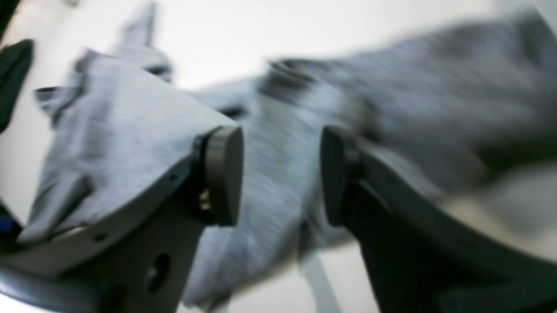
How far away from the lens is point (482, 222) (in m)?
0.16

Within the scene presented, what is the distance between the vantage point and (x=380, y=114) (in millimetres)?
201

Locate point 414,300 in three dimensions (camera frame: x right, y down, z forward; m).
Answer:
(0.035, 0.037, 0.061)

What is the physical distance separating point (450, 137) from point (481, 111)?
2.7 centimetres

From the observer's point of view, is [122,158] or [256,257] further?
[122,158]

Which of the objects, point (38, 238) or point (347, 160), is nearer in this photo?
point (347, 160)

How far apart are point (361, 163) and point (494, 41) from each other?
0.19 meters

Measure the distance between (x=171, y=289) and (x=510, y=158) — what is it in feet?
0.71

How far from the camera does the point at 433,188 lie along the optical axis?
179mm

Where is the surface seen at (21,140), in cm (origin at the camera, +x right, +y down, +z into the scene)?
(-59.4, -3.7, 54.1)

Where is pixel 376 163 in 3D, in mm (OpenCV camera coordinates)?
(35, 2, 85)

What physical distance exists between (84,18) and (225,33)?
0.45 meters

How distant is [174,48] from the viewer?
350 mm

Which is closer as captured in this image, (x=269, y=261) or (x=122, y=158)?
(x=269, y=261)

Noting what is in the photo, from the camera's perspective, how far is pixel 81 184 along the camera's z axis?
1.159ft

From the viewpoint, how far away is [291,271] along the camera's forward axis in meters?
0.21

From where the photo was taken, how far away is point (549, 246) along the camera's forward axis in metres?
0.15

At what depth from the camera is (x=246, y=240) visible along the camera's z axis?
23.1cm

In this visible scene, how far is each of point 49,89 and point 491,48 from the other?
0.74 meters

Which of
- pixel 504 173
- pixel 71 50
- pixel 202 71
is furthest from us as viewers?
pixel 71 50

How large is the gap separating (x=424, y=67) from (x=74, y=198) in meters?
0.48

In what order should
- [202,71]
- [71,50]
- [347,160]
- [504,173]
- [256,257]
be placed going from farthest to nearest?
[71,50], [202,71], [256,257], [504,173], [347,160]

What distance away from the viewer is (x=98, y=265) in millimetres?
49
